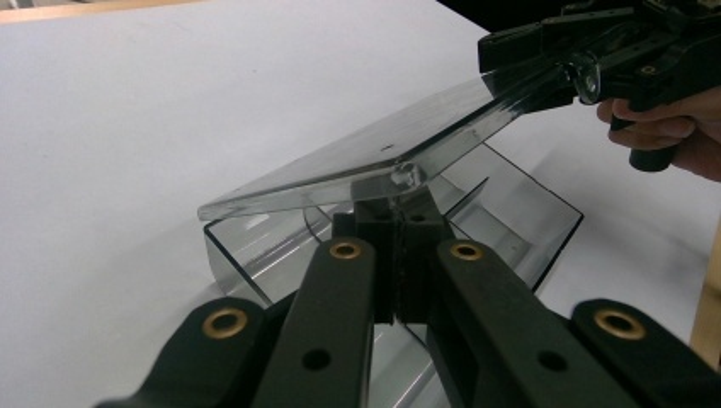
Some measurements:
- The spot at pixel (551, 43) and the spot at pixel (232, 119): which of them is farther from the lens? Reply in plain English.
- The spot at pixel (232, 119), I'd say.
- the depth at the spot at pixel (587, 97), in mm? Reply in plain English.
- That's 192 mm.
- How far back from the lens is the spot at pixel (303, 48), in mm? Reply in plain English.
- Looks like 365 mm.
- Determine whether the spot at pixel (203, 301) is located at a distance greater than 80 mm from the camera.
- yes
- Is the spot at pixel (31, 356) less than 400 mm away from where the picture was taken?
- yes
